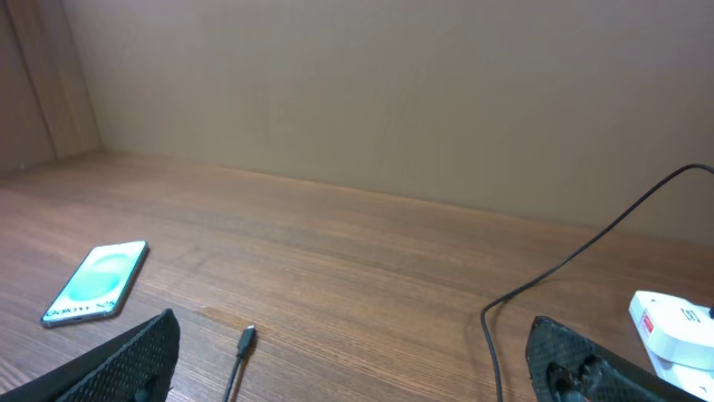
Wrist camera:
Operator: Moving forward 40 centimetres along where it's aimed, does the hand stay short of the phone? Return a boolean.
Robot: false
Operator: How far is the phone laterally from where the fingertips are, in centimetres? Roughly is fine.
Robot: 28 centimetres left
